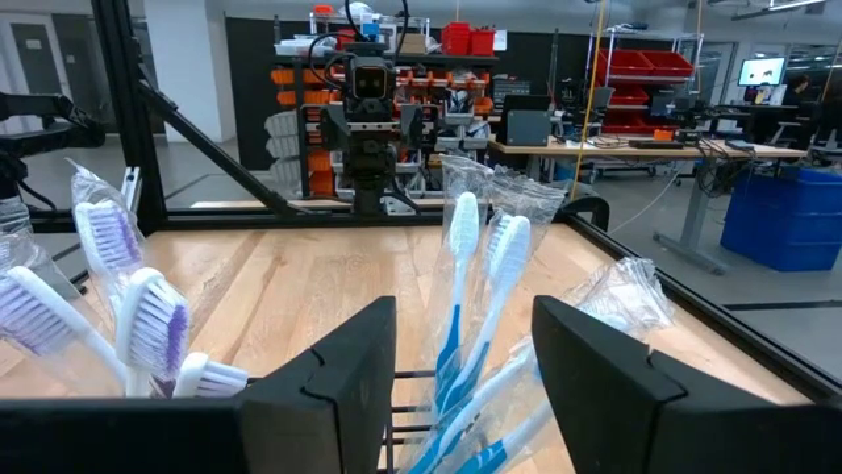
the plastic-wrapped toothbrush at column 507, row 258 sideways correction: 2 centimeters to the right.
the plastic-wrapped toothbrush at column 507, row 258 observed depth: 16 centimeters.
